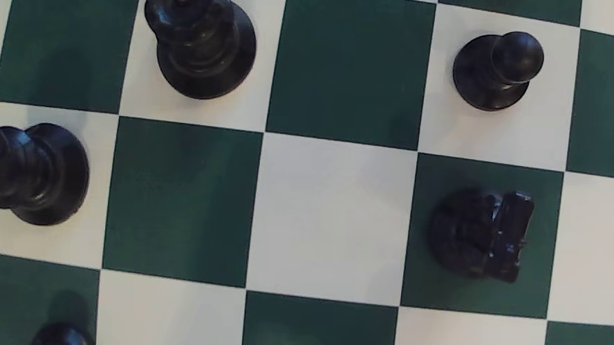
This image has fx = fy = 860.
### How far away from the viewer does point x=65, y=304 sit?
I'd estimate 0.199 metres.

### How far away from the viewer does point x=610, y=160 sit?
I'd estimate 0.204 metres.

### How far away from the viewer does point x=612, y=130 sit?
I'd estimate 0.204 metres.

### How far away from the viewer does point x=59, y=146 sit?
I'd estimate 0.189 metres.

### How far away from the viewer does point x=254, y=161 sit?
I'd estimate 0.201 metres.

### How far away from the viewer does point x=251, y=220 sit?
I'd estimate 0.201 metres.

